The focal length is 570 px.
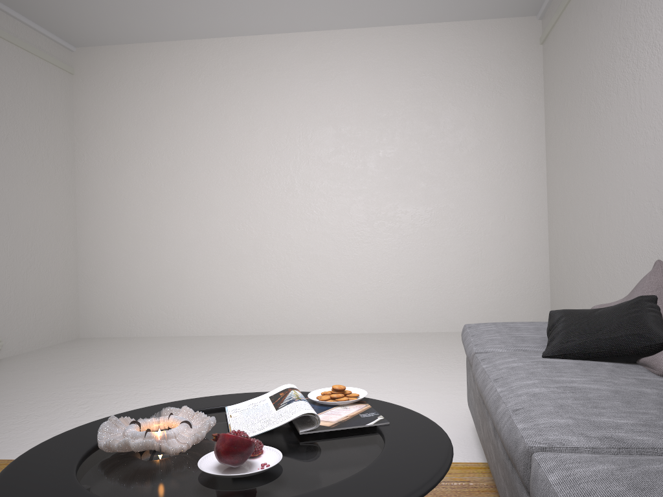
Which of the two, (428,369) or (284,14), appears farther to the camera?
(284,14)

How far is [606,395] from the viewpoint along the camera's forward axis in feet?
5.06

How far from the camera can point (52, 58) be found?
5969 millimetres

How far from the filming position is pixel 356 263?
19.8ft

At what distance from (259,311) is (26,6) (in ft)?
11.9

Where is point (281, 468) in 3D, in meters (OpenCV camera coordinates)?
(-0.14, 0.44, 1.14)

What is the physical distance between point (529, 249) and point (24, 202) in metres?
4.99

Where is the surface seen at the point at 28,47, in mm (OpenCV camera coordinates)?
(-3178, -1964, 5585)

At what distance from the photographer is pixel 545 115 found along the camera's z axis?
5815 mm

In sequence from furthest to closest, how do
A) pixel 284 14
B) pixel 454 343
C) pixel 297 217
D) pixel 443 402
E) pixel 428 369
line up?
pixel 297 217, pixel 284 14, pixel 454 343, pixel 428 369, pixel 443 402

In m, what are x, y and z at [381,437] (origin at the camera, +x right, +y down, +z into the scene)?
(0.06, 0.43, 1.31)

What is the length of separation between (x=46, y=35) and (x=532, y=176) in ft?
17.0

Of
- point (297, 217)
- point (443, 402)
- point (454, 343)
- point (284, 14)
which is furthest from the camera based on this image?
point (297, 217)

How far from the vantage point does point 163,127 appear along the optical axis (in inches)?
246

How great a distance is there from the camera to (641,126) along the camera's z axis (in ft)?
11.3

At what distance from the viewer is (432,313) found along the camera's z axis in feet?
19.6

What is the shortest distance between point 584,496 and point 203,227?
5.64 m

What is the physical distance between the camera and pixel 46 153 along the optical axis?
5.86 meters

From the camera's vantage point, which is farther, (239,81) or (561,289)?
(239,81)

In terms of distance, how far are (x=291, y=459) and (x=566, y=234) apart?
4.50m

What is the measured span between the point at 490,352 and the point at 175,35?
522 centimetres

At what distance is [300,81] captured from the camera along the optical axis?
6.10m

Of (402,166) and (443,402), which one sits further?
(402,166)
